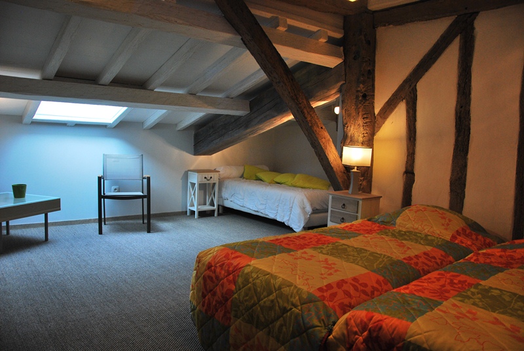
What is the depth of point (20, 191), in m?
3.880
